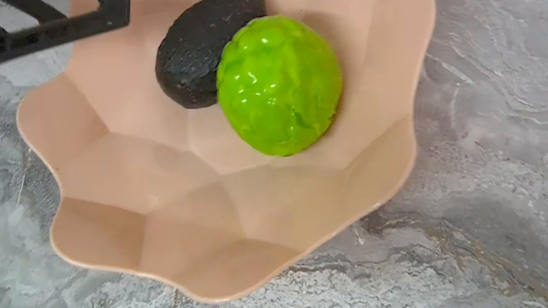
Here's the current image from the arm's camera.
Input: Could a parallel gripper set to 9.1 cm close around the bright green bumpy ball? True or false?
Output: True
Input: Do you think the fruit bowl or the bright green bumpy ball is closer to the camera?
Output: The bright green bumpy ball
